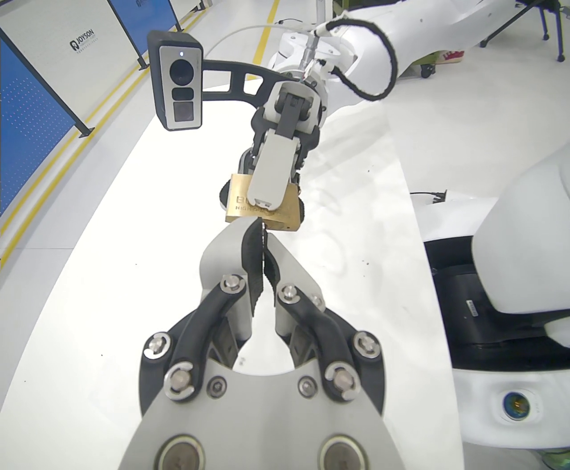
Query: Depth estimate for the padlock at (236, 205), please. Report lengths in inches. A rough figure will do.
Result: Close to 5 inches.
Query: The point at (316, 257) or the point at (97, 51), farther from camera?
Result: The more distant is the point at (97, 51).
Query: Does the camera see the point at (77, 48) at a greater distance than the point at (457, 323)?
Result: Yes.
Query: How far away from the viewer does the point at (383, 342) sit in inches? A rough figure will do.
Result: Looks like 9 inches.
